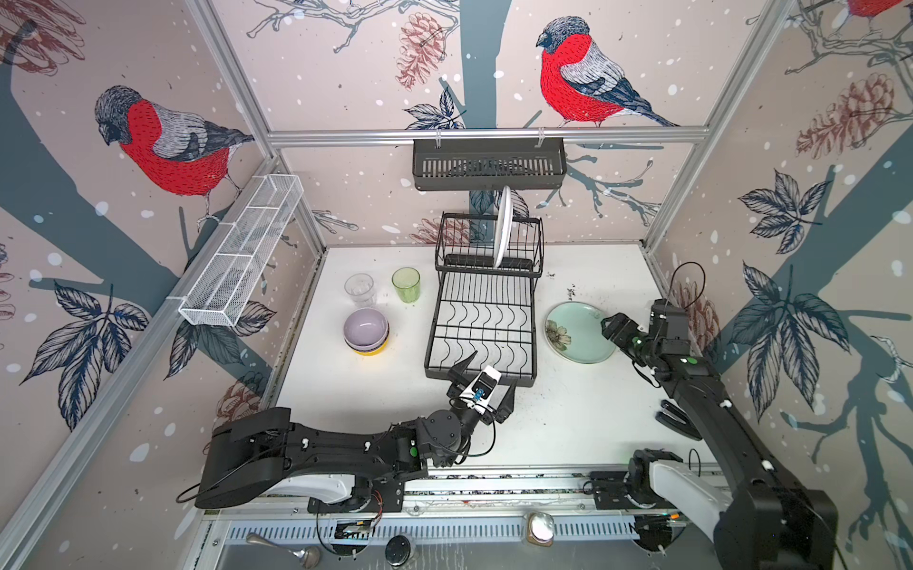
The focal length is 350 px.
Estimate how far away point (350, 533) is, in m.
0.725
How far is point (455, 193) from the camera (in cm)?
112.2
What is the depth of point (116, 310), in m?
0.566
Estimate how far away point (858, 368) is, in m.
0.592
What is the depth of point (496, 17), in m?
0.782
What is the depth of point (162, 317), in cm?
61.3
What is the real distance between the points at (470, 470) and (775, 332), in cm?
73.6
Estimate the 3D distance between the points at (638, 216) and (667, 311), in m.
0.654
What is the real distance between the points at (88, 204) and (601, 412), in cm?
108.5
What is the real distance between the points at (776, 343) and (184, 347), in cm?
123.6
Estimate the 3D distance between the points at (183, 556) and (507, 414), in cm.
70.7
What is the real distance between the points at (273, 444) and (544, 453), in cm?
59.2
